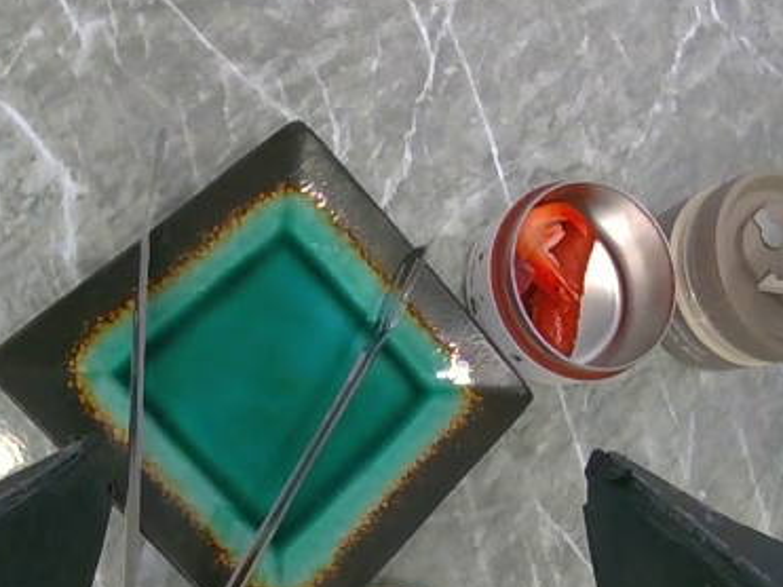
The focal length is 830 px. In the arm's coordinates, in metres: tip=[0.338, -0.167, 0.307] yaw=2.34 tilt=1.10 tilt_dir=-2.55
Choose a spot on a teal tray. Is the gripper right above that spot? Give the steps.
Teal tray: pixel (45, 351)
Going straight down, the gripper lands at: (180, 501)
Offset right in the picture ≈ -0.068 m
Offset up in the picture ≈ 0.067 m
Picture right, in the arm's axes = (cos(yaw), sin(yaw)) = (cos(2.34), sin(2.34)) = (-0.696, 0.718)
Picture up, in the arm's axes = (-sin(yaw), cos(yaw)) = (-0.718, -0.696)
Move = offset right × picture right + offset up × picture up = -0.068 × (-0.696, 0.718) + 0.067 × (-0.718, -0.696) = (-0.001, -0.095) m
Target = tip + move = (0.338, -0.167) + (-0.001, -0.095) = (0.337, -0.262) m
Distance to move = √((-0.001)² + (-0.095)²) = 0.095 m
Lined up (within 0.02 m)? 0.095 ≥ 0.02, so no
